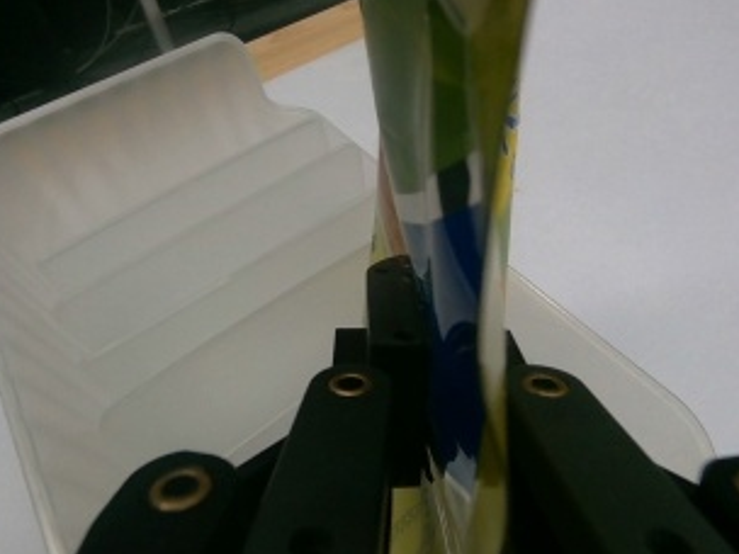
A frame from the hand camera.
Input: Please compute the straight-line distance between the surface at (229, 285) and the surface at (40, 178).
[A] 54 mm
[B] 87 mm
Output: [B]
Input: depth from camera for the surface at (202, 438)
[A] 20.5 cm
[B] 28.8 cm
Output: [A]
